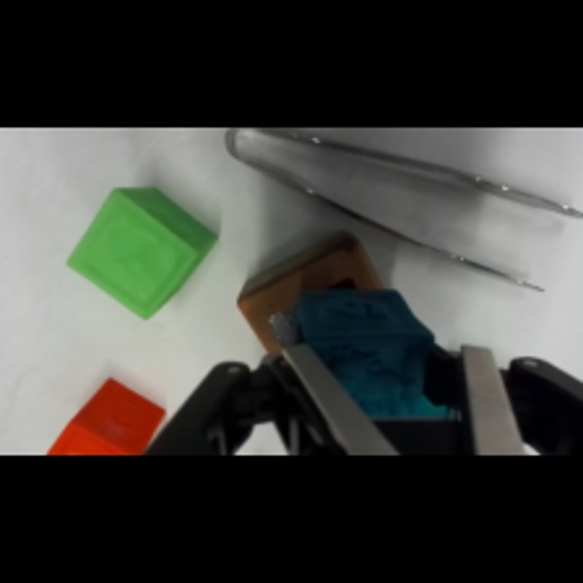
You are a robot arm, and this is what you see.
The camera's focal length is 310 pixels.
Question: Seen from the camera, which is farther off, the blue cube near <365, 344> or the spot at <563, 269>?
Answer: The spot at <563, 269>.

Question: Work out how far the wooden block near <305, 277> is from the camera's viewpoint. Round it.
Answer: About 0.19 m.

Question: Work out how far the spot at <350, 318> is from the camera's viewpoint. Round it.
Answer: About 0.14 m.

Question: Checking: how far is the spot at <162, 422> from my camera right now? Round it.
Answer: About 0.27 m.

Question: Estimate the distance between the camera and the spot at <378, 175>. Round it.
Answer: About 0.21 m.

